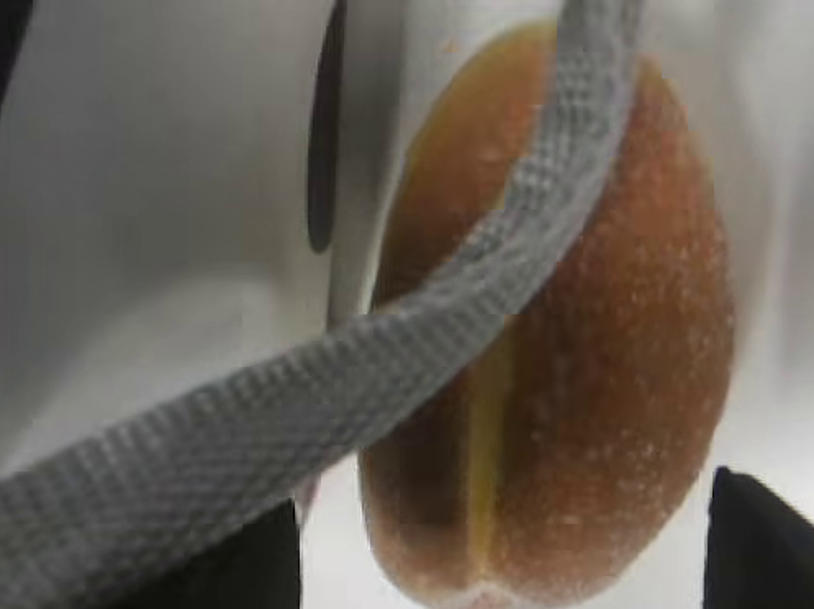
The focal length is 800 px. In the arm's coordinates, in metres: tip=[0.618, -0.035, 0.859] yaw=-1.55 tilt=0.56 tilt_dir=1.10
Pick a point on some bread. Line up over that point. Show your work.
Bread: pixel (603, 328)
Where the gripper would land: (550, 495)
Error right in the image ≈ 0.007 m
Error up in the image ≈ 0.029 m
Image right, in the arm's axes = (cos(yaw), sin(yaw)) = (cos(-1.55), sin(-1.55)) = (0.021, -1.000)
Image up, in the arm's axes = (-sin(yaw), cos(yaw)) = (1.000, 0.021)
Move = error right × image right + error up × image up = 0.007 × (0.021, -1.000) + 0.029 × (1.000, 0.021) = (0.029, -0.006) m
Target = tip + move = (0.618, -0.035) + (0.029, -0.006) = (0.647, -0.041) m
Length of the move = √(0.029² + (-0.006)²) = 0.030 m
Lined up before the move (within 0.02 m)? 0.030 ≥ 0.02, so no
